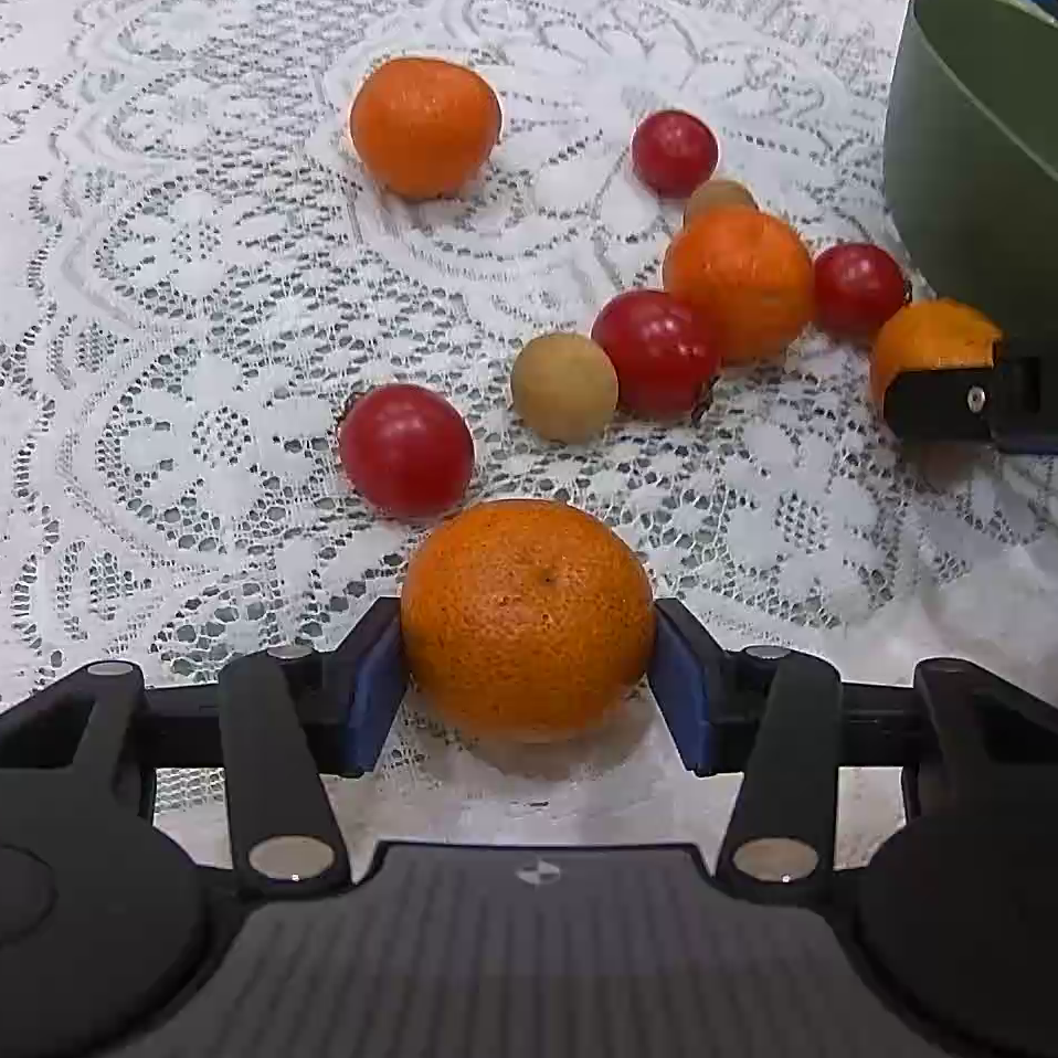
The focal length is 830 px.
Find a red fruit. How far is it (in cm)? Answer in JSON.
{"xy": [657, 340], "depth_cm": 20.4}
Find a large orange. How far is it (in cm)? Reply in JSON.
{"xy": [529, 610], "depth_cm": 12.8}
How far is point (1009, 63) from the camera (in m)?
0.303
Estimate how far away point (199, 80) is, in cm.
28.1
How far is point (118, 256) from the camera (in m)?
0.222
